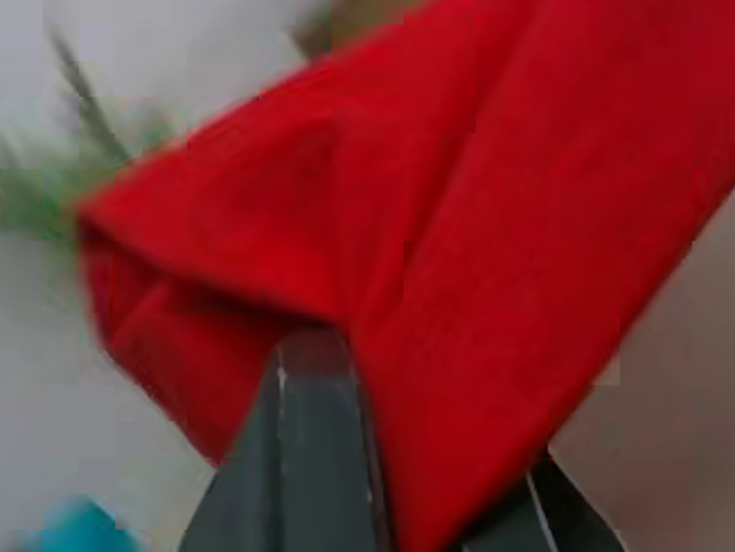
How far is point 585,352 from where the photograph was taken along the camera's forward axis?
6.8 cm

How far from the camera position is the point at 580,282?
0.069 m

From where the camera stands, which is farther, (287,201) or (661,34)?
(287,201)

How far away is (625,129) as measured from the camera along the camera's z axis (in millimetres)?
75

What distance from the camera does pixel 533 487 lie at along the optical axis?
0.217 ft

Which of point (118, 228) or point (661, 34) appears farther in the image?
point (118, 228)

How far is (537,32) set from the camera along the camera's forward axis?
0.086 meters

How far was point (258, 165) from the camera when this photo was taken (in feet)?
0.379

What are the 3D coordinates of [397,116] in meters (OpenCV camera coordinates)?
(0.003, -0.018, 0.100)

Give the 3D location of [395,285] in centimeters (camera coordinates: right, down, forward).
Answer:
(0.2, 0.1, 7.9)

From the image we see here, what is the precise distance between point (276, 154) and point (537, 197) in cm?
4.9

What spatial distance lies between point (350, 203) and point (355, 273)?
0.037ft

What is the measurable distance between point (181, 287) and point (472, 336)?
5.9 centimetres

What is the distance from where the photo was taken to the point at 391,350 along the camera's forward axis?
0.075 metres

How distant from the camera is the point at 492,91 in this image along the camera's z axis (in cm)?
8.7

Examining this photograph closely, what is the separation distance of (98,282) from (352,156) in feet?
0.197

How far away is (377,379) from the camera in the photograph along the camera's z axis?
0.074 metres

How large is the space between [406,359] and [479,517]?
1.4 centimetres

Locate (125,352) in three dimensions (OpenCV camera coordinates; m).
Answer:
(-0.037, 0.012, 0.134)
